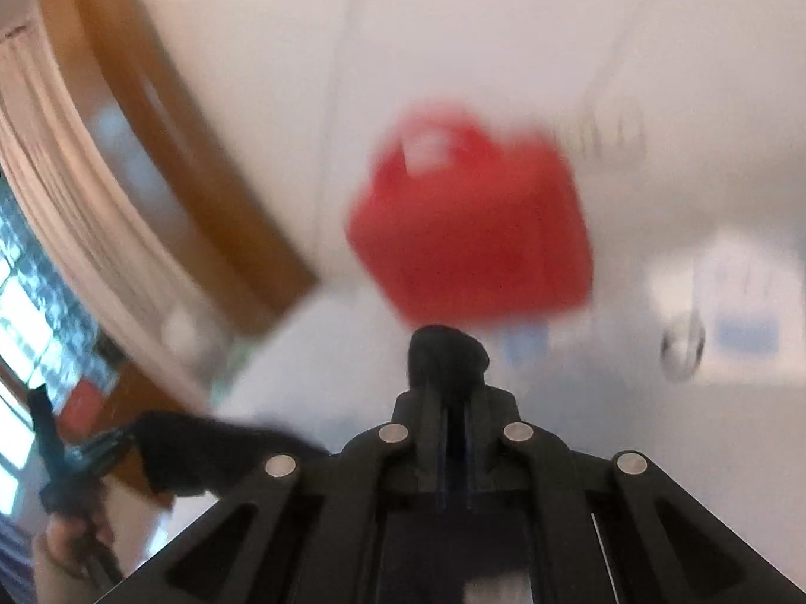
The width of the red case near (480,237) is 295 mm.
